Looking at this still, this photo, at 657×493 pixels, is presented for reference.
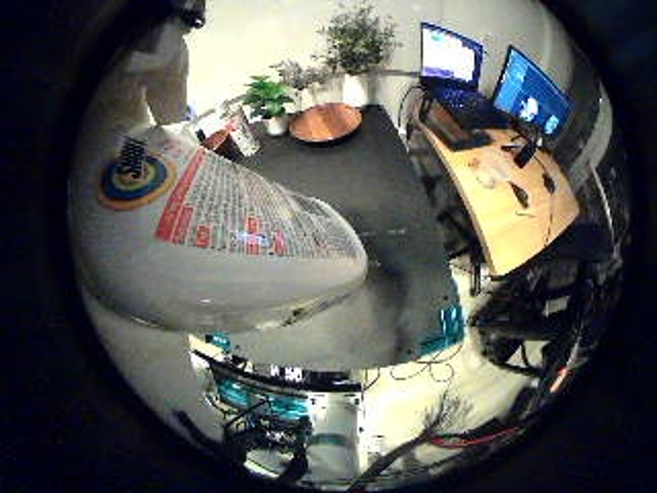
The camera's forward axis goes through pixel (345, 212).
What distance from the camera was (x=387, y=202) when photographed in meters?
0.370

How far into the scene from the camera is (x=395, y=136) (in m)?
0.499

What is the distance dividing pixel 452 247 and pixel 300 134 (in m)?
1.229

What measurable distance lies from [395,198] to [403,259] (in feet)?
0.496

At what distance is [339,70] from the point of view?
512mm

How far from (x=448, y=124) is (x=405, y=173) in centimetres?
42.1

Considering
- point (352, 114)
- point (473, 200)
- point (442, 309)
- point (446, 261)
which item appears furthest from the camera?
point (352, 114)

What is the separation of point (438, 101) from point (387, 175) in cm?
31.9

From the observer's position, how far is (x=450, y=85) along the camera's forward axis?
425 mm

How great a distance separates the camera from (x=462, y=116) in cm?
36.1

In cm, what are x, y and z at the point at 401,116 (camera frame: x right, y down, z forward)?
(28.0, -49.2, 72.6)

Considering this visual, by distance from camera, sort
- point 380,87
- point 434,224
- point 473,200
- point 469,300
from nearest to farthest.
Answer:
point 434,224, point 473,200, point 380,87, point 469,300

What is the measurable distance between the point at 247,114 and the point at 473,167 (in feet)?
3.423

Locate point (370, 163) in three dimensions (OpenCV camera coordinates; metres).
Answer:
(0.063, -0.131, 0.438)

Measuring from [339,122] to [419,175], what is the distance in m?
0.891

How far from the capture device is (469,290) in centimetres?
85.2

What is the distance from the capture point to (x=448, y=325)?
0.741 feet

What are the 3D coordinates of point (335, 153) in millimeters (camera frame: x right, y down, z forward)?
(-42, -172, 466)

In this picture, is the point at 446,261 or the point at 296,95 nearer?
the point at 446,261

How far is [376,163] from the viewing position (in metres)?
0.437

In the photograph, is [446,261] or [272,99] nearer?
[446,261]

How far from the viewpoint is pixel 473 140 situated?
48.9cm

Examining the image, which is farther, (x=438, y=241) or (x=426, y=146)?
(x=426, y=146)
